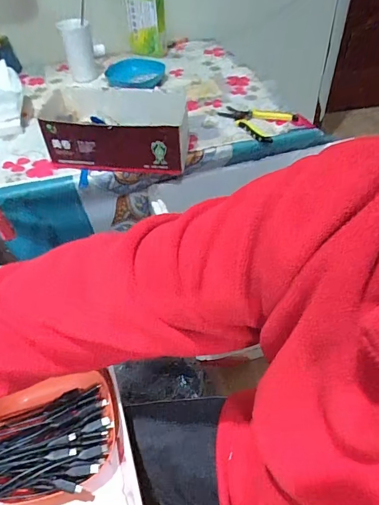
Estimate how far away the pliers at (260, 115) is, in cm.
82.6
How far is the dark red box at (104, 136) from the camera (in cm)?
73.5
